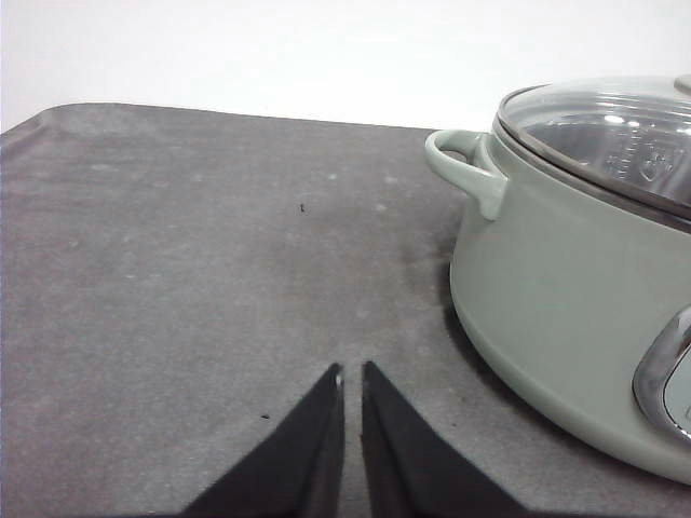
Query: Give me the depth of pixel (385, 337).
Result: About 0.323 metres.
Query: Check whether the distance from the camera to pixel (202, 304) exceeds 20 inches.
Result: No.
